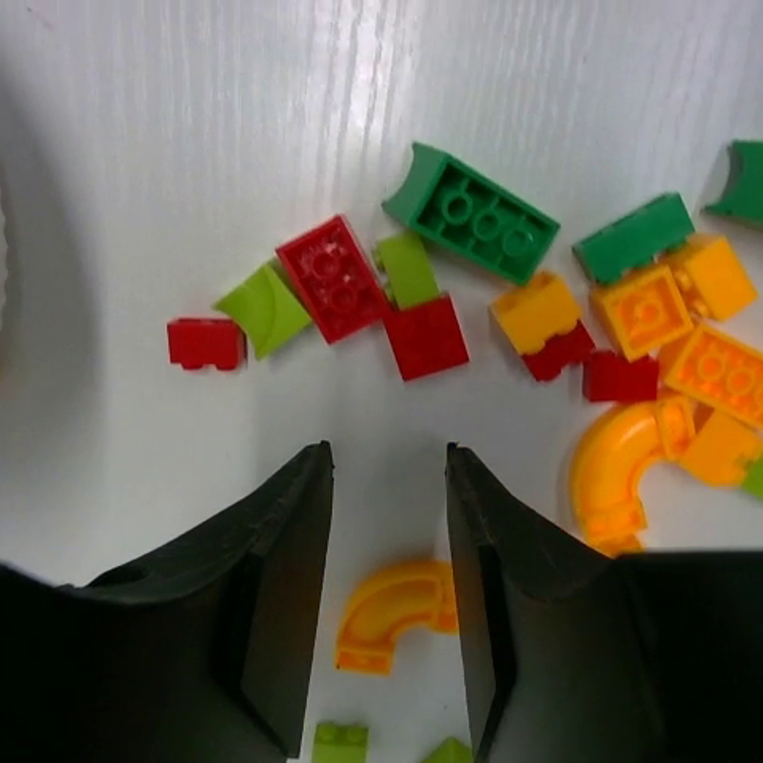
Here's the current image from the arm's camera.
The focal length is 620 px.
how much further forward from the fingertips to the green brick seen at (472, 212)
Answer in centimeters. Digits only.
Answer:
3.1
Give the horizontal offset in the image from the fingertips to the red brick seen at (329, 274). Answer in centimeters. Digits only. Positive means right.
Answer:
-1.2
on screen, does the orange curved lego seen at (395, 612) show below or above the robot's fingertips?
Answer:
below
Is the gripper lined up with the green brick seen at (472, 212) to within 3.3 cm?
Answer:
no
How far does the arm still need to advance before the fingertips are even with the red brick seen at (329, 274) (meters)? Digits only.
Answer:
0.024
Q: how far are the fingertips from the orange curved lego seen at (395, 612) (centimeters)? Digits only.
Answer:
4.5
